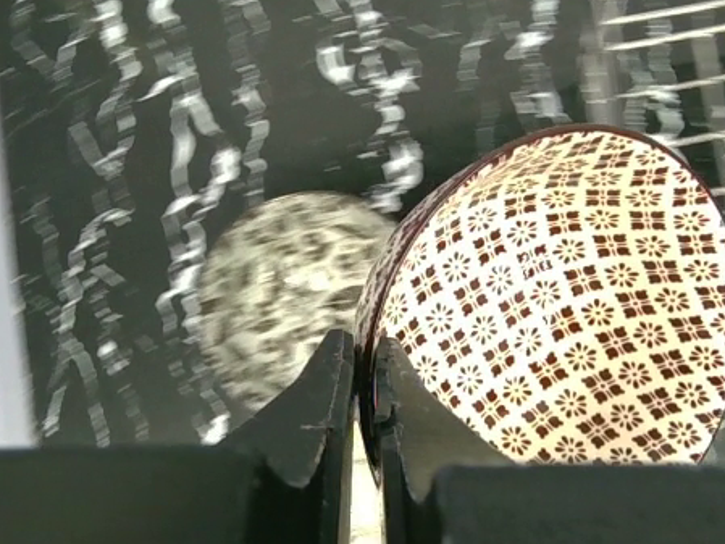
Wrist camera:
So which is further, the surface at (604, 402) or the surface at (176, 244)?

the surface at (176, 244)

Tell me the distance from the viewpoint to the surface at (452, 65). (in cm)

37cm

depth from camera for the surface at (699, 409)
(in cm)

17cm

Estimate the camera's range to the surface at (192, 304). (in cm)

38cm

